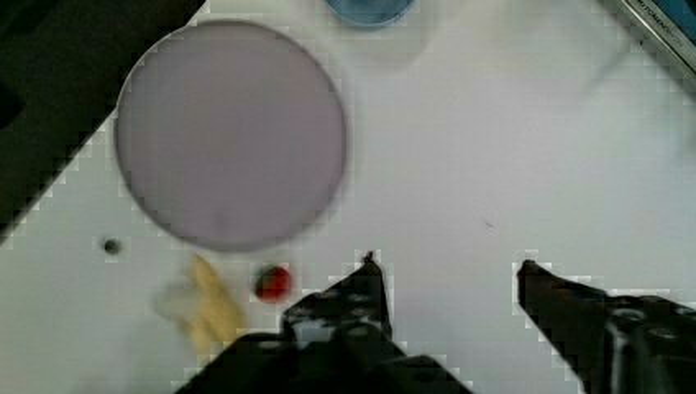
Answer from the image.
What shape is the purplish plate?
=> The purplish plate is round.
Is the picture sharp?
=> No, it looks rather soft, with blocky compression marks.
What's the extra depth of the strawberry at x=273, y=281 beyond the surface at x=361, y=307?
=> 39.8 cm
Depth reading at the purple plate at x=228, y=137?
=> 46.8 cm
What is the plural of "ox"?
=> Oxen
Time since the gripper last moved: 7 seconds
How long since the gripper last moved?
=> The gripper last moved 7 seconds ago.
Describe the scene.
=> A white surface holds a round mauve plate, with a small red item and a yellow object below it. Black gripper fingers reach in from the bottom, and part of a blue round item shows at the top. A dark area fills the upper left corner.
